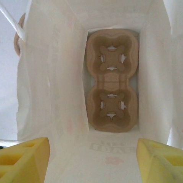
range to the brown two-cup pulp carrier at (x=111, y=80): 0.315 meters.
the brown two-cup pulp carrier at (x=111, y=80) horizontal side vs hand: Right.
